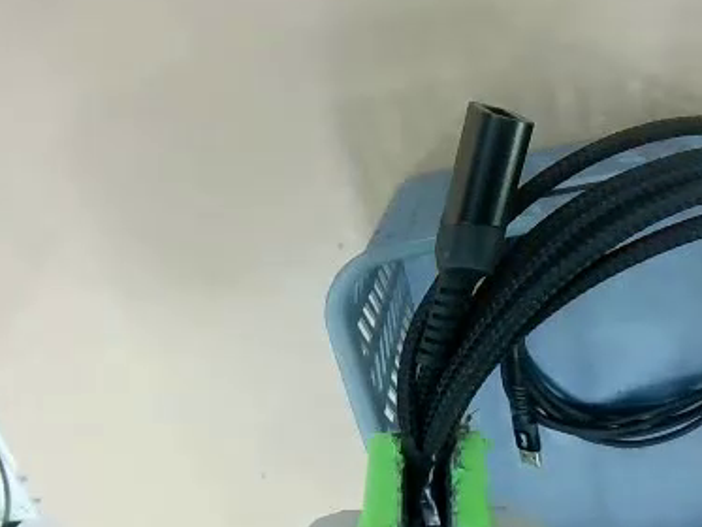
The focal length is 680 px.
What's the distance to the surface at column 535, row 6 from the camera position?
About 28.7 centimetres.
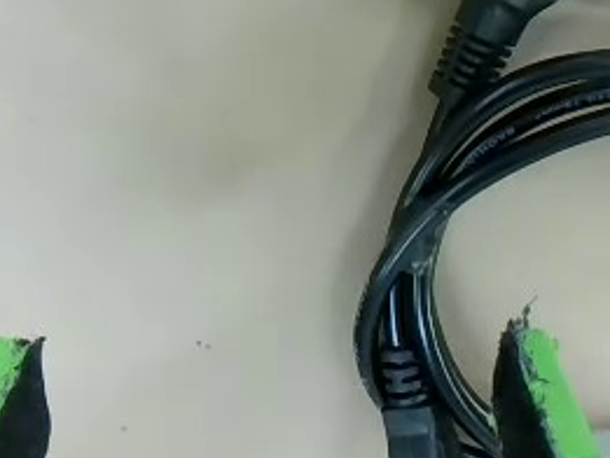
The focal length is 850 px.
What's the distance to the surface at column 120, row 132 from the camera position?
About 20.8 centimetres.
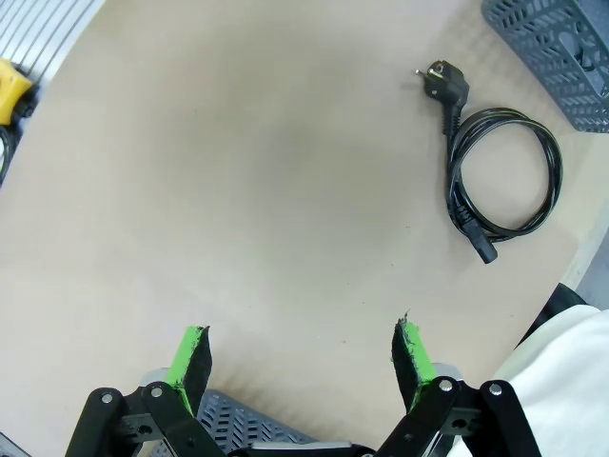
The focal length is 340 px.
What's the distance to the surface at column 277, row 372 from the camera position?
About 32.8 centimetres.
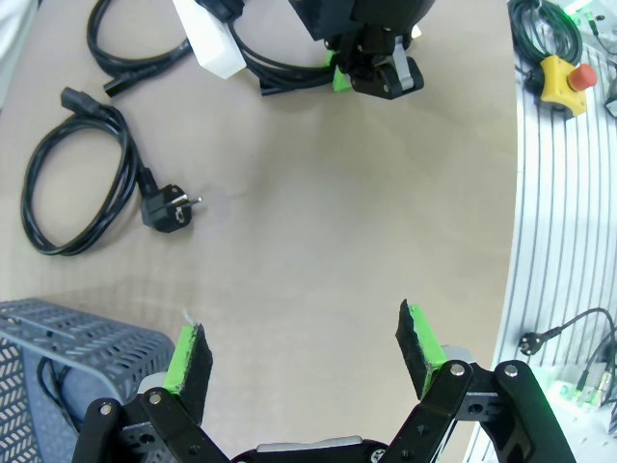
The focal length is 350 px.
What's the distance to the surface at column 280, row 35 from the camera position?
About 29.7 centimetres.
